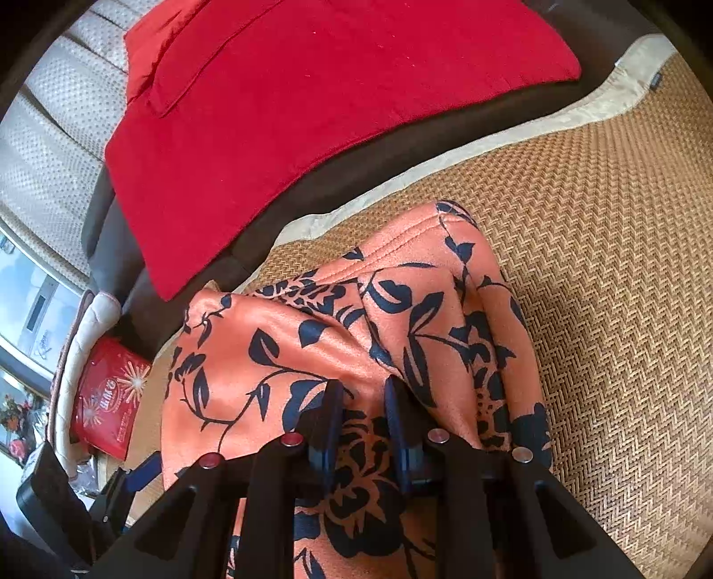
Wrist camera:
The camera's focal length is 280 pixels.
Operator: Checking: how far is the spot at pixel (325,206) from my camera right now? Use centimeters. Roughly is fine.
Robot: About 36 cm.
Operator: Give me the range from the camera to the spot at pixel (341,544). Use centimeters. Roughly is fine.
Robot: About 8 cm.
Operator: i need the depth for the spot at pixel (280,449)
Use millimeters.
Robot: About 72 mm.
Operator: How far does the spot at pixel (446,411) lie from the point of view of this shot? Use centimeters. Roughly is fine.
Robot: About 9 cm.
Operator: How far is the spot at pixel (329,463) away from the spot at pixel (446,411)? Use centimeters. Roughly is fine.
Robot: About 4 cm.
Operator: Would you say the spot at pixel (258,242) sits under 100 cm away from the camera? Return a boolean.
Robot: True
